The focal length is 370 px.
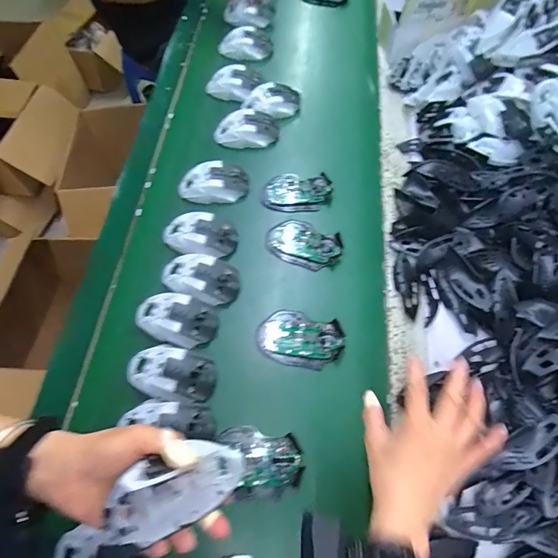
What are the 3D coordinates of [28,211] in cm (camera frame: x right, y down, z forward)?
(-93.7, -25.4, 137.8)

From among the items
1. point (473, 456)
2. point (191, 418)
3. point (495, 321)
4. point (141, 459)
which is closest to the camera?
point (141, 459)

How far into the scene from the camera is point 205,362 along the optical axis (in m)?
0.484

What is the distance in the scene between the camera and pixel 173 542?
0.972 ft

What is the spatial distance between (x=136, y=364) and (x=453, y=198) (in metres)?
0.507

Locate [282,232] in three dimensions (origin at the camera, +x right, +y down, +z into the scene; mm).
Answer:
(5, -74, 583)

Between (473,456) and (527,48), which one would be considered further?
(527,48)

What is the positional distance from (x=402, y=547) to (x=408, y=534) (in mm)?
13

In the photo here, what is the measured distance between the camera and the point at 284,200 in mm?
607

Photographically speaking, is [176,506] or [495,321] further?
[495,321]

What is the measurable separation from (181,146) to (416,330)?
531mm

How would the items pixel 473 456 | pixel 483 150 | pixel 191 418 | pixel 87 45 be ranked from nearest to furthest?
pixel 473 456
pixel 191 418
pixel 483 150
pixel 87 45

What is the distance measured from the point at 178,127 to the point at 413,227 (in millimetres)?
485

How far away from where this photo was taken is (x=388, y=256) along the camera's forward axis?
1.831 feet

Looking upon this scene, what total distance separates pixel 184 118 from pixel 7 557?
738mm

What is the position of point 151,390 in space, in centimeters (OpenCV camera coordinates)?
(-16.1, 14.0, 46.2)

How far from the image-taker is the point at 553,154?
533 millimetres

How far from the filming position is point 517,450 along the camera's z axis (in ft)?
1.314

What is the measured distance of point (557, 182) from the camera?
0.506 meters

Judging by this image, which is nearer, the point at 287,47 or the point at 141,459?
the point at 141,459

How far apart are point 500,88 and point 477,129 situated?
0.067m

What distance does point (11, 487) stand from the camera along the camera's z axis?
0.955ft

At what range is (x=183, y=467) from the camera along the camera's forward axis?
296 mm
